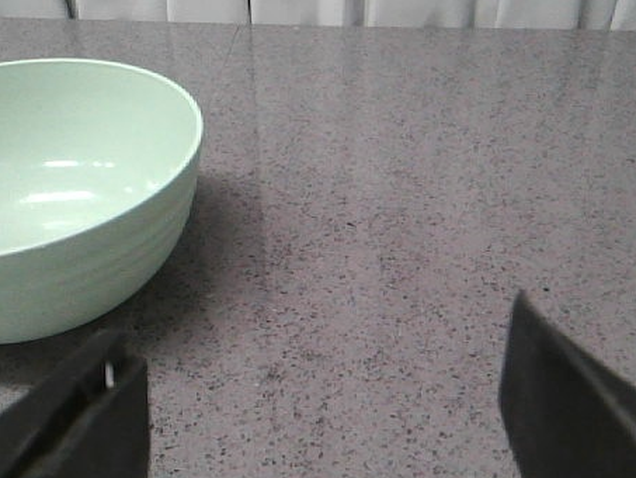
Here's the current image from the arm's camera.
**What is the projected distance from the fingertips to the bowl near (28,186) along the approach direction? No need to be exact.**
0.32m or so.

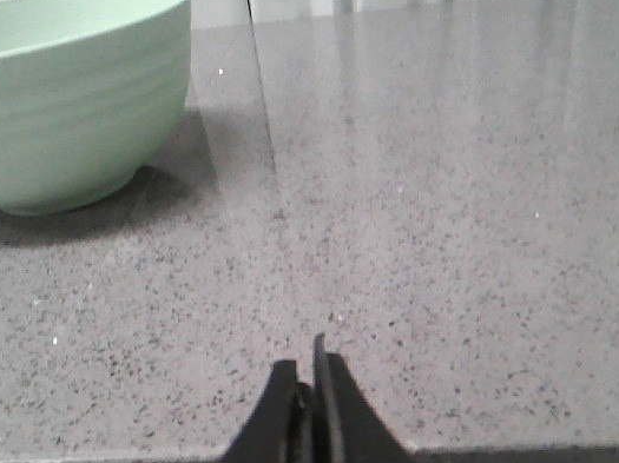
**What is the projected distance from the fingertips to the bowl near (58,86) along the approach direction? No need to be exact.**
0.16m or so.

